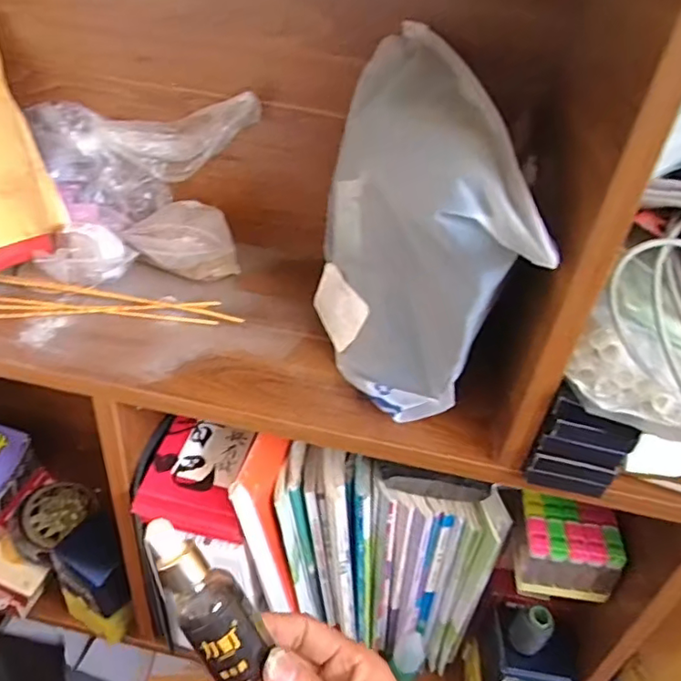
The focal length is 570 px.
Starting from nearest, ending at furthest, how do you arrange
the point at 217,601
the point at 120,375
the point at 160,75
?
the point at 217,601
the point at 120,375
the point at 160,75

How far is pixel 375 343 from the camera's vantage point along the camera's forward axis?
1.368ft

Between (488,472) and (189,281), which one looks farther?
(189,281)

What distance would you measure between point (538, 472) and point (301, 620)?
0.573 ft

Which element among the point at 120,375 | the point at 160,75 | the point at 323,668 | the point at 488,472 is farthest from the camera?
the point at 160,75

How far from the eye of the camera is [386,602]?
587 millimetres

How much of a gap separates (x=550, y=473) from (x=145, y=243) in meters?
0.379

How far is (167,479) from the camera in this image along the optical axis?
473 mm

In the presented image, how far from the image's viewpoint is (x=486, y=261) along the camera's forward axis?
0.320 meters

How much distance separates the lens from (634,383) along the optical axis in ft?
1.048

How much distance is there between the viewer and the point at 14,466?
0.697 metres

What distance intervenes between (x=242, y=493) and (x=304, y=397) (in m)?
0.088

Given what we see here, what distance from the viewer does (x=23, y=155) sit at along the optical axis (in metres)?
0.507

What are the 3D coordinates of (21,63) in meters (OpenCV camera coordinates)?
(-0.294, -0.256, 0.522)

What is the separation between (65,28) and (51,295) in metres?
0.251

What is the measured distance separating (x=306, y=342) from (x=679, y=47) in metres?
0.312

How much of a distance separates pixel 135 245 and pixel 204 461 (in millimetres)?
200

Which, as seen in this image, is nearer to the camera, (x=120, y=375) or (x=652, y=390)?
(x=652, y=390)

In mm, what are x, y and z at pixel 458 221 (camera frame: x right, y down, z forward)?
(64, -65, 309)

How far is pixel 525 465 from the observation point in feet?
1.211

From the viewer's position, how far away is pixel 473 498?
0.495m

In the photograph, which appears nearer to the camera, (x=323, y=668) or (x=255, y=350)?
(x=323, y=668)

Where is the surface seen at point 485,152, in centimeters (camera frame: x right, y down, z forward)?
(8.5, -11.0, 33.1)
